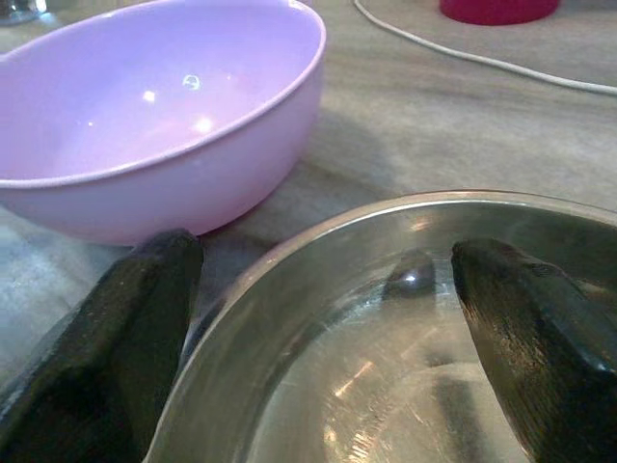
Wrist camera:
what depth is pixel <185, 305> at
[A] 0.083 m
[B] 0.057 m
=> [A] 0.083 m
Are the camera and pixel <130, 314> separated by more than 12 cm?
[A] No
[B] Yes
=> [A] No
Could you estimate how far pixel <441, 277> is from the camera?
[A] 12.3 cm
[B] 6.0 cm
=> [A] 12.3 cm
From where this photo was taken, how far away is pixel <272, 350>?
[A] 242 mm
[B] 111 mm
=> [B] 111 mm
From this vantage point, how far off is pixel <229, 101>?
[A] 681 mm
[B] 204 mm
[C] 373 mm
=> [B] 204 mm
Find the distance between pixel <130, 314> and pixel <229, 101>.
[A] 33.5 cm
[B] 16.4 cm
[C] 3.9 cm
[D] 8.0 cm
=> [B] 16.4 cm
